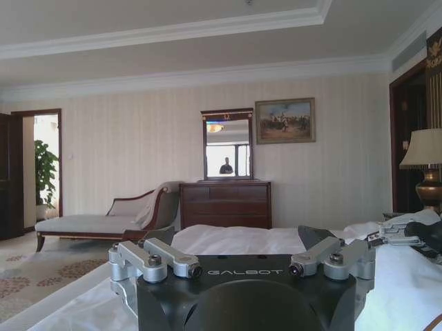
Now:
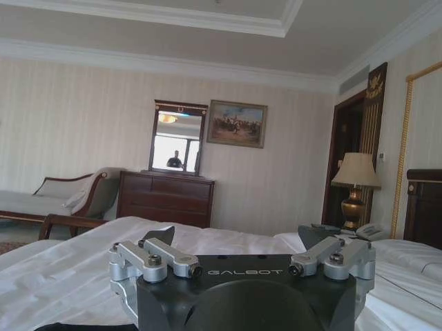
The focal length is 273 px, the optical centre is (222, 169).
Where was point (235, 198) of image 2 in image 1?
[294, 197]
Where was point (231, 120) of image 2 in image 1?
[278, 118]
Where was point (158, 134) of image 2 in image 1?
[208, 144]
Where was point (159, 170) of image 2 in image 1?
[215, 178]
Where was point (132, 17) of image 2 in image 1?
[171, 38]
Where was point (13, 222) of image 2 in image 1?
[93, 242]
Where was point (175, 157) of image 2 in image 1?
[226, 164]
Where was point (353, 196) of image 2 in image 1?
[430, 178]
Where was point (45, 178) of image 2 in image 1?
[114, 200]
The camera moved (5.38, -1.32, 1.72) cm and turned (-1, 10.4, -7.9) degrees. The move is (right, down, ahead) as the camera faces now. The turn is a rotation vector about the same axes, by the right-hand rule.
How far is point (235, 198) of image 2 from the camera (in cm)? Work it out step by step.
Match in image 1: (294, 197)
Lens distortion: small
Without the rotation = (294, 197) rotated by (1, -10.4, 7.9) degrees = (239, 197)
Shift in x = 239 - 235 = 4 px, too small to triangulate
Depth by eye ~ 380.3 cm
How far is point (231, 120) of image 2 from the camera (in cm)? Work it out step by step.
Match in image 1: (278, 118)
Lens distortion: small
Without the rotation = (278, 118) rotated by (1, -10.4, 7.9) degrees = (235, 119)
Shift in x = 235 - 231 = 4 px, too small to triangulate
Depth by eye ~ 380.0 cm
